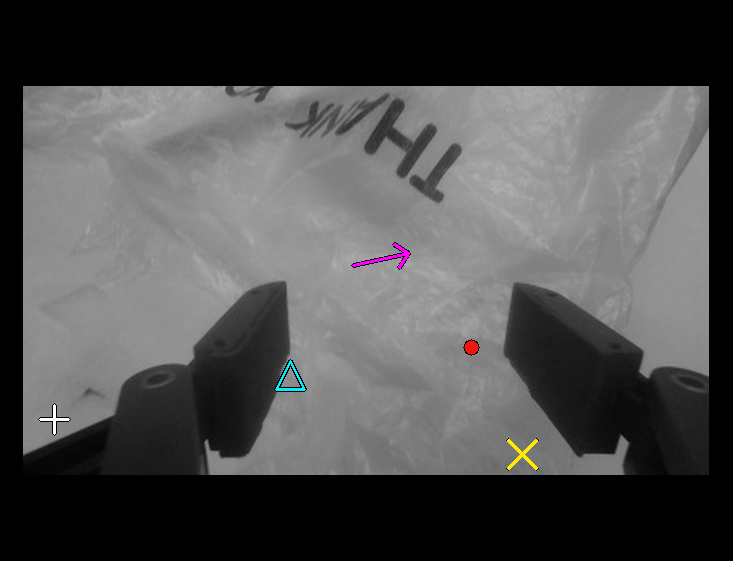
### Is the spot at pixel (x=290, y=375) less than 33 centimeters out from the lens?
yes

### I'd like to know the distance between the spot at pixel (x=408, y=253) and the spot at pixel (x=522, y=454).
about 10.0 centimeters

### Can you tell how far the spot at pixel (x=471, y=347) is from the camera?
about 15.8 centimeters

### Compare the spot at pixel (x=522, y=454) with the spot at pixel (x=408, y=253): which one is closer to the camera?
the spot at pixel (x=522, y=454)

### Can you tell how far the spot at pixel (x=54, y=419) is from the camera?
about 14.5 centimeters

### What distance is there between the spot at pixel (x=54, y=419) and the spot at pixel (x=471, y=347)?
about 17.9 centimeters

